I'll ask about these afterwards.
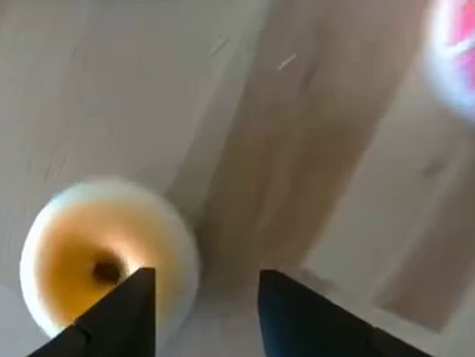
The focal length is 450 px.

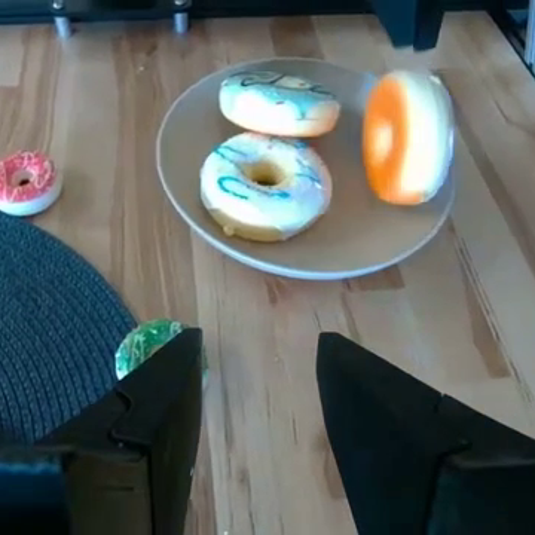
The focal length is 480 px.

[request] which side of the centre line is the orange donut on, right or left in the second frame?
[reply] Right.
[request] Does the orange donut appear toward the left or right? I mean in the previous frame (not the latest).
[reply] Left.
